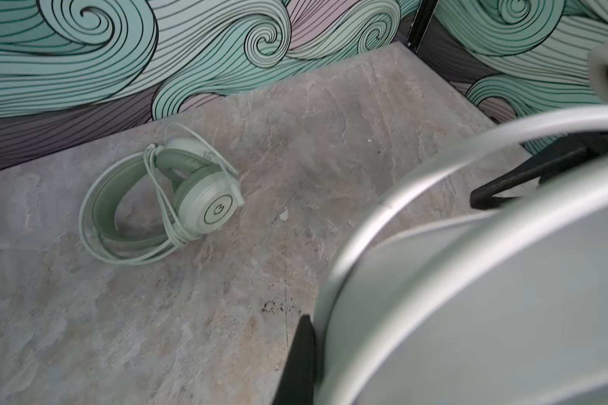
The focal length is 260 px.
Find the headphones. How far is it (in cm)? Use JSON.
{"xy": [207, 199], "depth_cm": 36.9}
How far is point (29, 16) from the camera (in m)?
0.370
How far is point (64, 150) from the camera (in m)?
0.489
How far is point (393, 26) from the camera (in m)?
0.766
